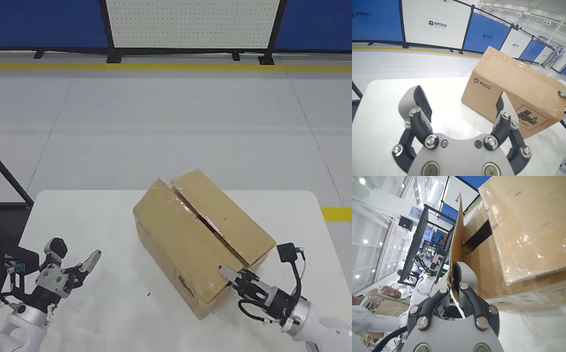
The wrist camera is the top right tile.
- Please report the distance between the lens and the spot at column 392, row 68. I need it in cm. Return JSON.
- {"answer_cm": 130.4}
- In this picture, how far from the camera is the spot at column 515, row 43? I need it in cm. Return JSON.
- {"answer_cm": 275.7}
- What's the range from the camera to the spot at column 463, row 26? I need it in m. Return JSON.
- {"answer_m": 1.957}
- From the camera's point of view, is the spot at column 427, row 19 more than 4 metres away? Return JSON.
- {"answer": false}
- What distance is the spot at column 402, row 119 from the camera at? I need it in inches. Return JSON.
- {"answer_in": 10.5}
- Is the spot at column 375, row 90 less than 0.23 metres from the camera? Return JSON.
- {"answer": false}
